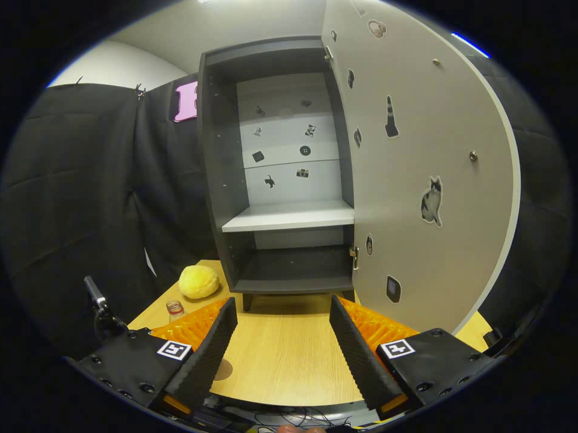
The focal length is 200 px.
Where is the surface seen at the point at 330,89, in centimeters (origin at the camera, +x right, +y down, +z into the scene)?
(15.3, -52.1, 54.2)

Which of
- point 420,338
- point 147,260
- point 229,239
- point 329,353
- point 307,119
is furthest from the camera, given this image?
point 147,260

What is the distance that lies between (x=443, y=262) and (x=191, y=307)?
0.726m

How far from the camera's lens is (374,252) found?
31.5cm

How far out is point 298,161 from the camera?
69.4 centimetres

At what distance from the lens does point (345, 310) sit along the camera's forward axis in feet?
0.380

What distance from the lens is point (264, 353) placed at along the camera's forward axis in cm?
36.4

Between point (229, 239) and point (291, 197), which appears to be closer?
point (229, 239)

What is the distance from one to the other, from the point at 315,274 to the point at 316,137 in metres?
0.544

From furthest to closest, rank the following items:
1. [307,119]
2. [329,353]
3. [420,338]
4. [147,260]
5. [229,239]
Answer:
[147,260] → [307,119] → [229,239] → [329,353] → [420,338]

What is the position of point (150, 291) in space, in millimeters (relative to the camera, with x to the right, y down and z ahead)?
(-803, 496, 830)

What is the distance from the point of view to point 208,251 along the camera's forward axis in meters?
0.870

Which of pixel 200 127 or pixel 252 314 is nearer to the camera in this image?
pixel 200 127

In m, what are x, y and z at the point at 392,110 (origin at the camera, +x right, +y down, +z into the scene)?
(0.124, -0.144, 0.174)

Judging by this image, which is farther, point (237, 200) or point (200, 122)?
point (237, 200)

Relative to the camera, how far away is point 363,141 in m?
0.304

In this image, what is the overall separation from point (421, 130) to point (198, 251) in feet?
3.178

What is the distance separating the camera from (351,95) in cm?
29.1

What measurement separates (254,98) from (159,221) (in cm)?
78.4

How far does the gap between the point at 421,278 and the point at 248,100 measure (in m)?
0.824

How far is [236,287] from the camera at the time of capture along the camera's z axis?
1.648 feet

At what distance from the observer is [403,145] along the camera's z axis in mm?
176

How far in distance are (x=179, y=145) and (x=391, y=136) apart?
95.5cm
